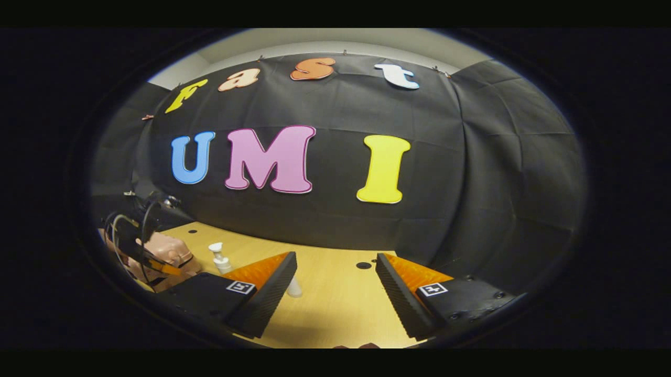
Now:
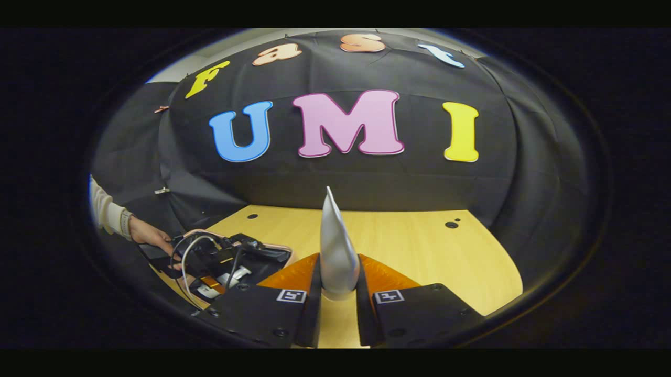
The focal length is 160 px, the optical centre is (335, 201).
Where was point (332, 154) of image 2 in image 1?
[249, 188]
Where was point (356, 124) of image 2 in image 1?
[270, 162]
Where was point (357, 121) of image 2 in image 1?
[272, 159]
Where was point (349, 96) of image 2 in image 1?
[271, 132]
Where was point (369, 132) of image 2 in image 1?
[280, 170]
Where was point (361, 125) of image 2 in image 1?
[274, 163]
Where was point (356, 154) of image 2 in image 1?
[269, 190]
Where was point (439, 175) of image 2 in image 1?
[352, 216]
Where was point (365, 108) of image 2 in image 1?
[280, 145]
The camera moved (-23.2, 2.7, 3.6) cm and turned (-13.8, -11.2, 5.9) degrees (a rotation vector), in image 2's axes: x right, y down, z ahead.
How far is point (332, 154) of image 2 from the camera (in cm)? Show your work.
Same point in image 1: (249, 188)
Lens distortion: too large to triangulate
Depth: about 56.2 cm
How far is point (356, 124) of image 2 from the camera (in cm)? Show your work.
Same point in image 1: (270, 162)
Lens distortion: too large to triangulate
Depth: about 48.2 cm
